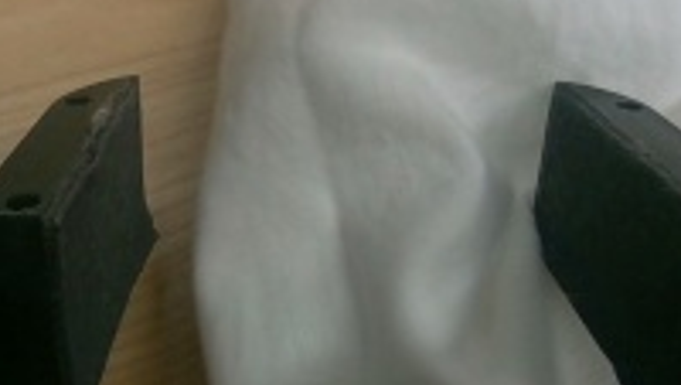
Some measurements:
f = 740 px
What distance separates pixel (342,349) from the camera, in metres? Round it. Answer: around 0.10 metres
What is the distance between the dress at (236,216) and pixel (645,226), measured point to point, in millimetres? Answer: around 48 millimetres
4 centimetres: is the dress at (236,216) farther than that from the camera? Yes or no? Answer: yes
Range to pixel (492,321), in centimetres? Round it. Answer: around 10 centimetres
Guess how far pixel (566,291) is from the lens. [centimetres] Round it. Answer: around 10 centimetres
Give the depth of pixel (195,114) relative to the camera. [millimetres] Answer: around 113 millimetres
